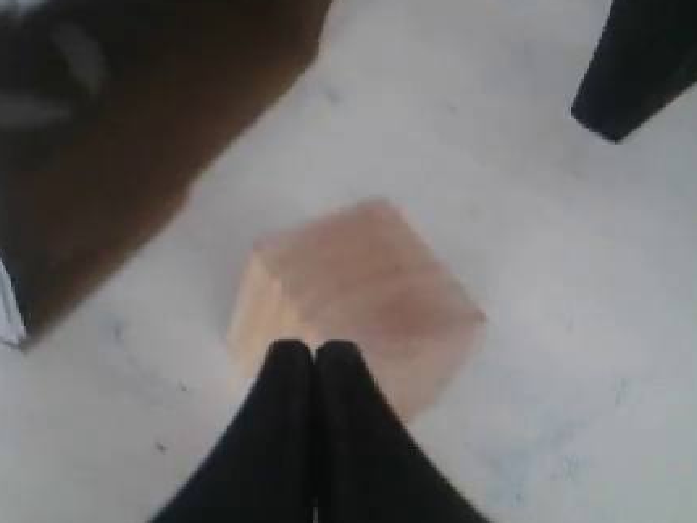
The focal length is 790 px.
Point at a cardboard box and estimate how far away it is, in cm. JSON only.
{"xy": [41, 25], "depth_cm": 21.6}
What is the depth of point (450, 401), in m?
0.310
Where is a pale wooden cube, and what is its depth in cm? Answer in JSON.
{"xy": [354, 278], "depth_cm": 26.1}
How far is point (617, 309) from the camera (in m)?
0.360
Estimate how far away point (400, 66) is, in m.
0.463
